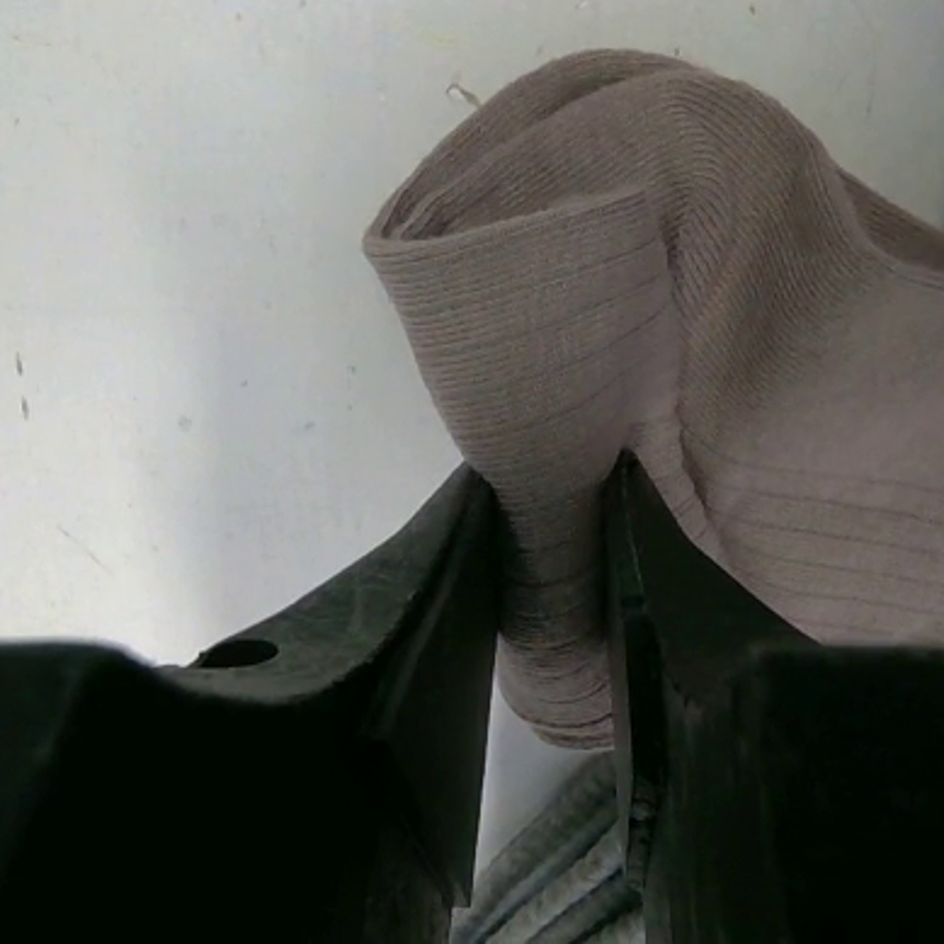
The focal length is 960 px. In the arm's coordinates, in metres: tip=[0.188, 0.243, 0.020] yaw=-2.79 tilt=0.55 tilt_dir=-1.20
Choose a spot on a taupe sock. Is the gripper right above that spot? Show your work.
Taupe sock: at (814, 384)
Going straight down, the gripper lands at: (553, 475)
Error right in the image ≈ 0.041 m
Error up in the image ≈ 0.013 m
Image right, in the arm's axes = (cos(yaw), sin(yaw)) = (cos(-2.79), sin(-2.79)) = (-0.939, -0.344)
Image up, in the arm's axes = (-sin(yaw), cos(yaw)) = (0.344, -0.939)
Move = error right × image right + error up × image up = 0.041 × (-0.939, -0.344) + 0.013 × (0.344, -0.939) = (-0.034, -0.026) m
Goal = tip + move = (0.188, 0.243) + (-0.034, -0.026) = (0.154, 0.217) m
Length of the move = √((-0.034)² + (-0.026)²) = 0.043 m
Lined up (within 0.02 m)? 0.043 ≥ 0.02, so no
